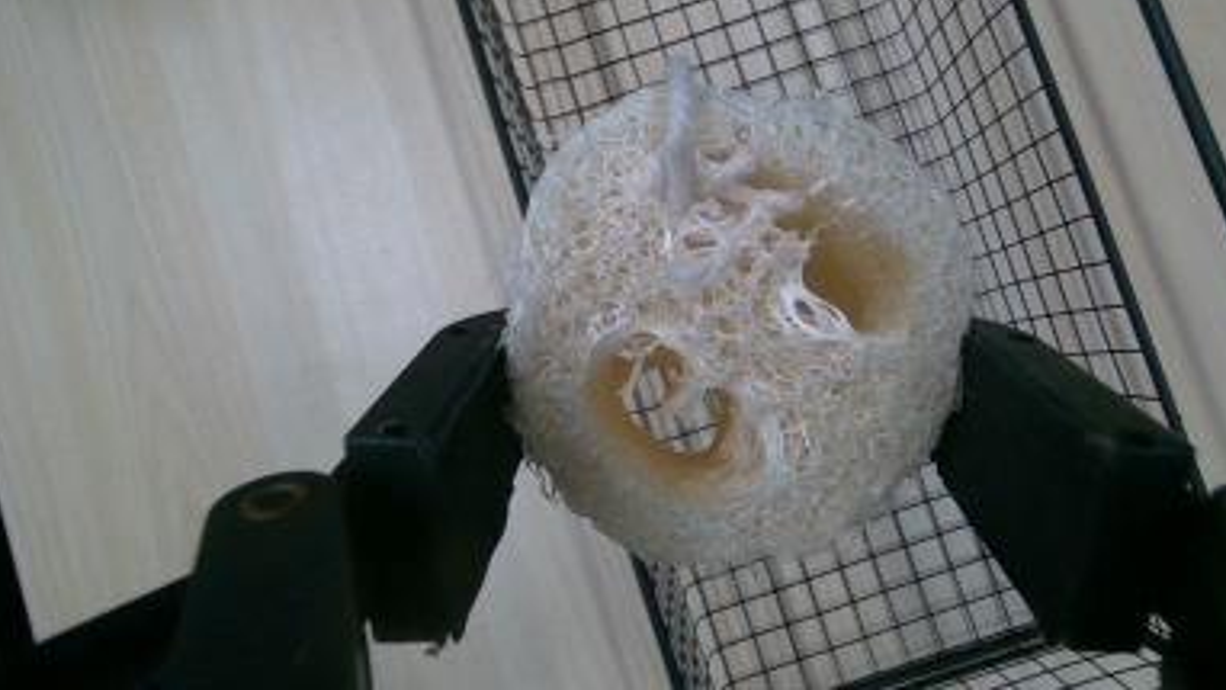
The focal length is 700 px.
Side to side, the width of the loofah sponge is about 5.6 cm.
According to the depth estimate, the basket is 26.9 cm from the camera.
